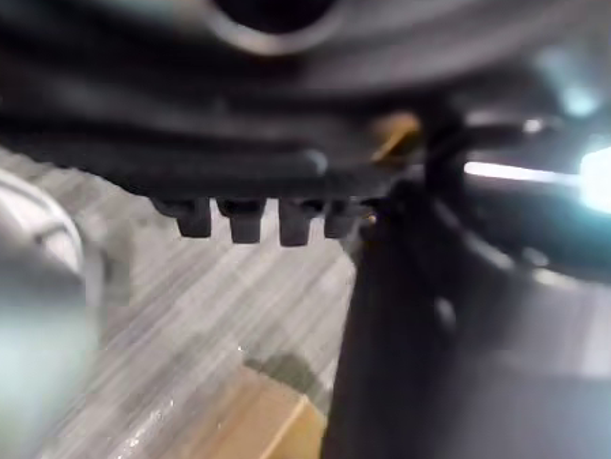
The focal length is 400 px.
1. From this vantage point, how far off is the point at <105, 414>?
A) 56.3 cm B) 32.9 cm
A)
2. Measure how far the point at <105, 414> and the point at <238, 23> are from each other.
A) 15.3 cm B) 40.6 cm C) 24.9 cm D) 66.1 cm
D)
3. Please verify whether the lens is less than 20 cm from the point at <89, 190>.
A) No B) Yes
A)
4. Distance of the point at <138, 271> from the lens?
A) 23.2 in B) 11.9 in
A)
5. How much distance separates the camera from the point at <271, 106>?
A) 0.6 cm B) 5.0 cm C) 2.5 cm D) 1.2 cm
B)
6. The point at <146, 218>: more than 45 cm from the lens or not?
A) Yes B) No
A)
